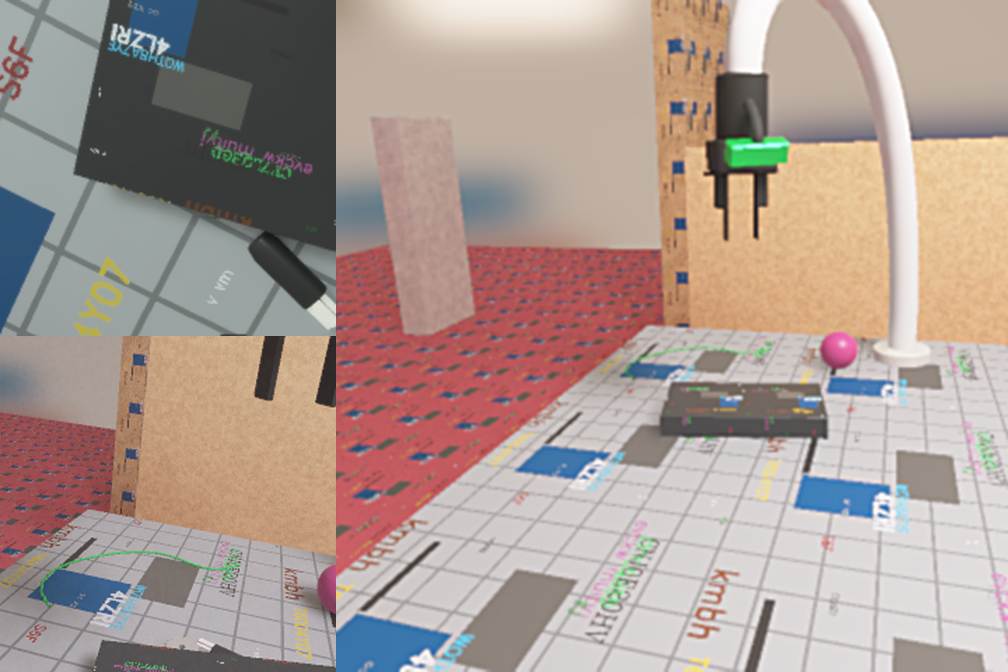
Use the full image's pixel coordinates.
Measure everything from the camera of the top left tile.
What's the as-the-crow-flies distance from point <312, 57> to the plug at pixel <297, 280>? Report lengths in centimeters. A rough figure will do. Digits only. 11
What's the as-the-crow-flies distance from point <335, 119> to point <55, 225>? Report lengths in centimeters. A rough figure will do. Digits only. 15
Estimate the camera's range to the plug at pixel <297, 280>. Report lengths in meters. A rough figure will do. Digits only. 0.35
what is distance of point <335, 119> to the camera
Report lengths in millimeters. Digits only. 310
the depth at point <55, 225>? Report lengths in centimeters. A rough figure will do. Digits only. 39
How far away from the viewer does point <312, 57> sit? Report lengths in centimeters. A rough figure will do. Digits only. 31
